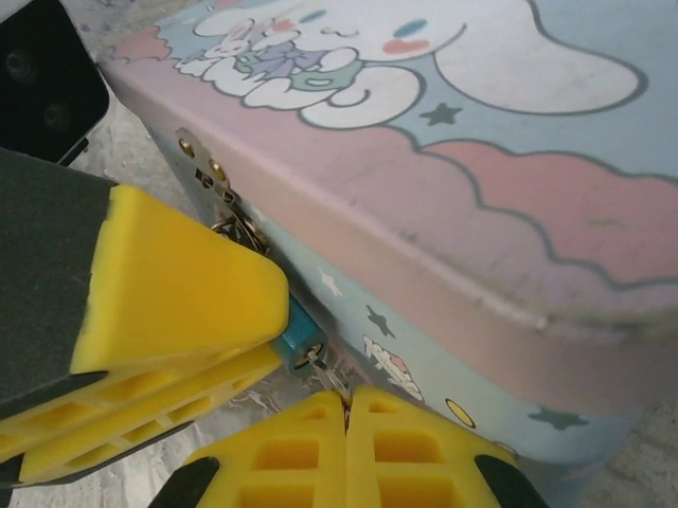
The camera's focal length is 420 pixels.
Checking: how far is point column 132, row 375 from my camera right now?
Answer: 2.7 inches
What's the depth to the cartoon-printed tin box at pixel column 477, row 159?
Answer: 2.2 inches
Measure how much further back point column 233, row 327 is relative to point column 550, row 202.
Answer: 1.2 inches
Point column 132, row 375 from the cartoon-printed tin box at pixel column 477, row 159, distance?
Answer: 2.5 inches
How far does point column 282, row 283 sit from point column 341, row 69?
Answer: 1.8 inches
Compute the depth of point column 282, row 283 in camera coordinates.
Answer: 3.5 inches
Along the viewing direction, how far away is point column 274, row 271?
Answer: 3.5 inches
